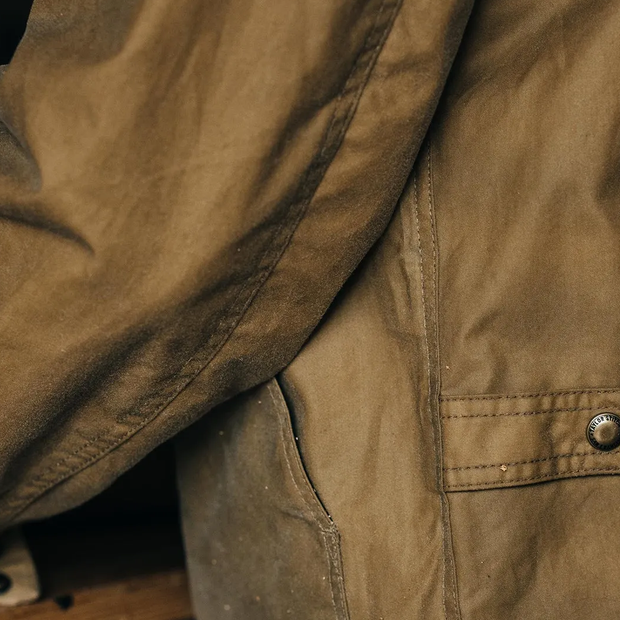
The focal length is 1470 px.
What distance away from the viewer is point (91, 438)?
2.43 feet

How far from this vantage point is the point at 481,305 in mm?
718

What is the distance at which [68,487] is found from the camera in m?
0.77

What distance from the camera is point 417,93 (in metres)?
0.66

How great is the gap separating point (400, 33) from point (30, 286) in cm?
20

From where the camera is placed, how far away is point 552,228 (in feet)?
2.39

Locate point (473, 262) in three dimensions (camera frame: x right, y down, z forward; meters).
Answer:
(0.08, -0.02, 0.72)

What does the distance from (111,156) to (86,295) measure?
0.22 ft

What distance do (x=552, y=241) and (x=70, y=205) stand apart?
24 centimetres

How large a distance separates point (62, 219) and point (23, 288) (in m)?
0.04

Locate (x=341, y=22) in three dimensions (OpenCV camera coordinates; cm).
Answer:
(1, -12, 63)

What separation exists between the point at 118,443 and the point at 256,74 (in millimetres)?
213

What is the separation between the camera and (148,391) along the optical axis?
0.72 metres

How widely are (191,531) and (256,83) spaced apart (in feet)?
1.02

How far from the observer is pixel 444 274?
72 centimetres

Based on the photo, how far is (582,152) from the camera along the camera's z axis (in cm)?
72

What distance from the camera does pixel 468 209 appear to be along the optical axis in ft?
2.36

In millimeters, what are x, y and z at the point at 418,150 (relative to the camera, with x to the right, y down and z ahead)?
(51, -76, 706)
